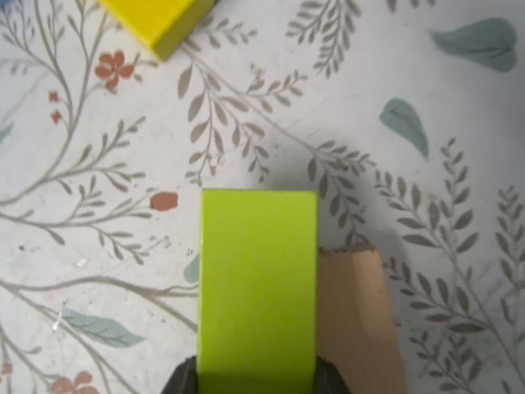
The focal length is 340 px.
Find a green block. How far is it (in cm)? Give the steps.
Location: (259, 228)
Opposite edges: (199, 318), (315, 320)
Span in the image = √((315 − 199)² + (320 − 318)²) = 116 px
Actual span ≈ 2.9 cm
Distance from the camera = focal length × actual span ÷ span in the image = 340 × 2.9 ÷ 116 = 8.5 cm
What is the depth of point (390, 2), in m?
0.123
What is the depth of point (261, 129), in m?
0.121
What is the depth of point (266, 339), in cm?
8.4
